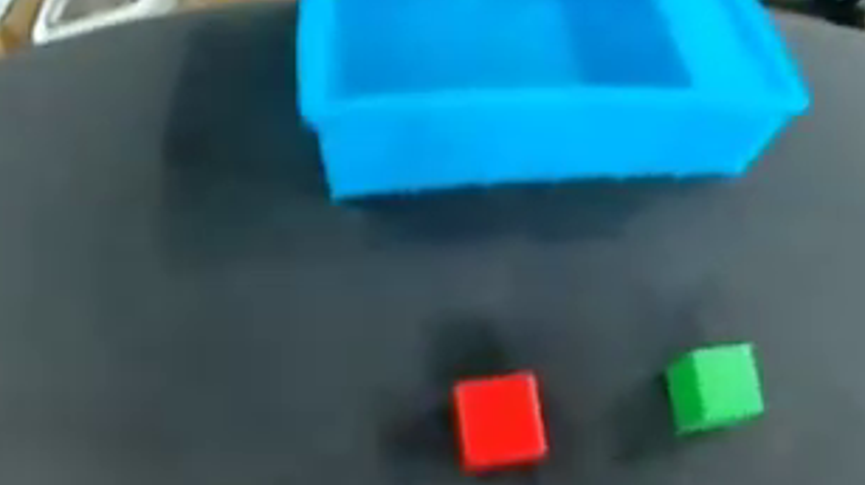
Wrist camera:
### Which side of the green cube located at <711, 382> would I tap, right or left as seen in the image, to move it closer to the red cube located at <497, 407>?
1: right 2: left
1

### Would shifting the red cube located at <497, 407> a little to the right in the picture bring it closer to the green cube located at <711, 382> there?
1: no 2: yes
2

